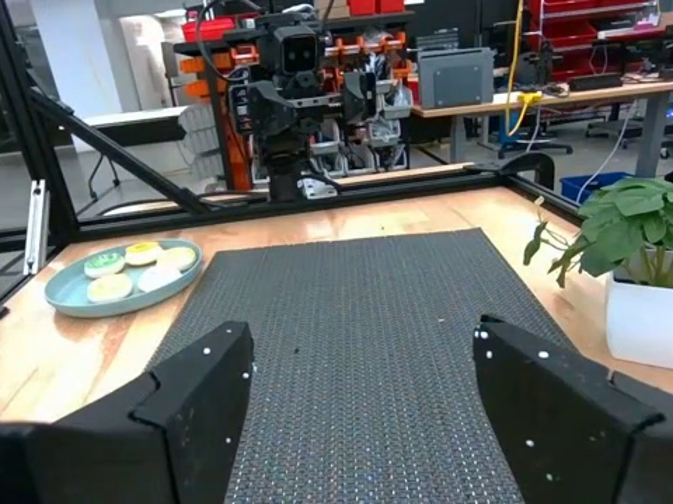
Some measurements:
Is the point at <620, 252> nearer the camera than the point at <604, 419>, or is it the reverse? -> point at <604, 419>
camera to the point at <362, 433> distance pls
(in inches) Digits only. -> 11.9
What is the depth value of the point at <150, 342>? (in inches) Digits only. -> 16.7
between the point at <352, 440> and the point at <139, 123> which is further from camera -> point at <139, 123>
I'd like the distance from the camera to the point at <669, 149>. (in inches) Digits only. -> 135.8
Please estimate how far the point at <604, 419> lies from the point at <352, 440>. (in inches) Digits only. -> 10.0
